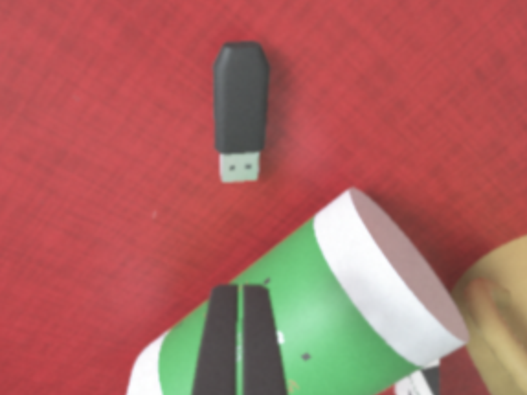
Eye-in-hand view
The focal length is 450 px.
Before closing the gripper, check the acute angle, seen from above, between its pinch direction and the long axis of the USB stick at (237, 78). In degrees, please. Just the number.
89
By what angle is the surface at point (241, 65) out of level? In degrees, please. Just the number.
12
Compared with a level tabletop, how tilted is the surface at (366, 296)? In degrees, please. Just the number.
50
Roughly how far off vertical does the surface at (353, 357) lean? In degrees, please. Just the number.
64
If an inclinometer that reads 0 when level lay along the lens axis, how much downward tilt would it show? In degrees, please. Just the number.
49
